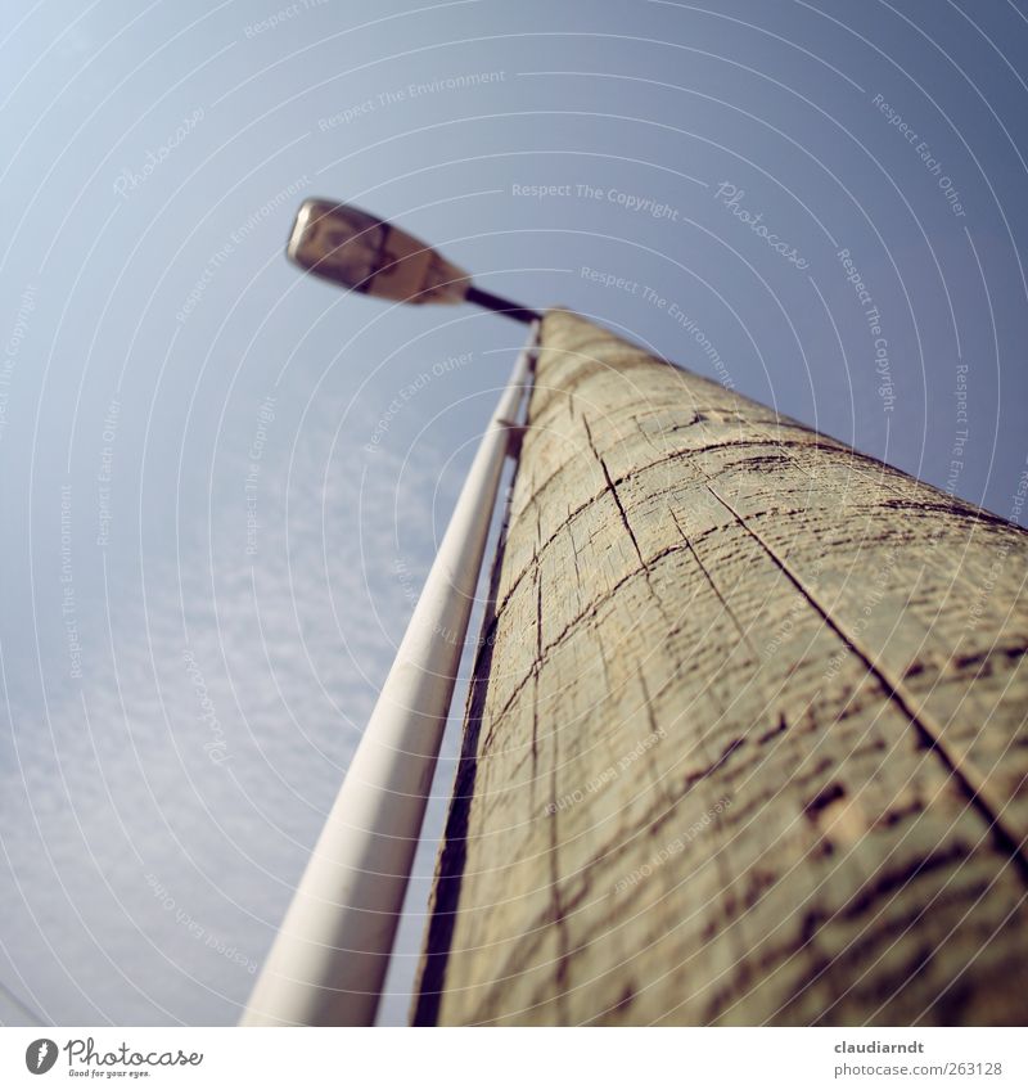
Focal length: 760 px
**Please tell me how long the lamp head is. Use meters.**
0.68 metres.

**Would the lamp head make it through a 0.6 metres-wide passage?**
Yes.

